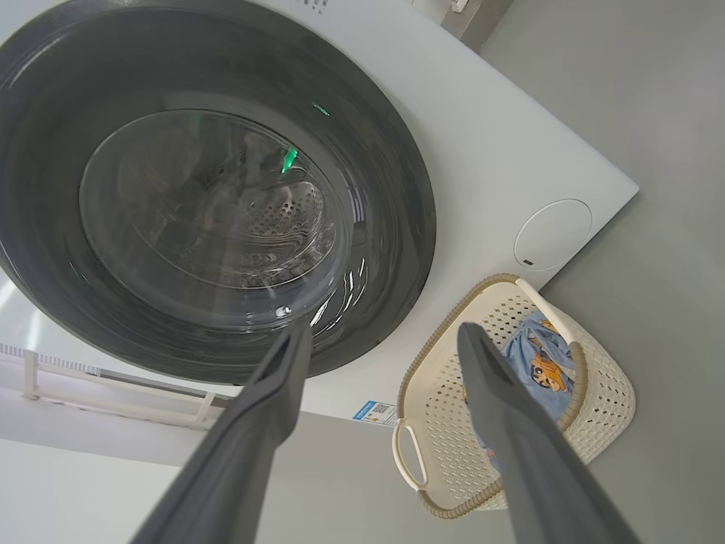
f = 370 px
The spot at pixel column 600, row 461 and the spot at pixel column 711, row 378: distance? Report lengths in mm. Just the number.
148
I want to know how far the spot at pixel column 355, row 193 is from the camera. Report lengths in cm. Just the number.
40.4
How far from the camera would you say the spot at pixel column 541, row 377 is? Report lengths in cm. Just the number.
41.4
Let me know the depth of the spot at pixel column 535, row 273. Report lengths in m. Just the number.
0.523
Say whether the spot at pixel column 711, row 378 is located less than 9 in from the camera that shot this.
No.
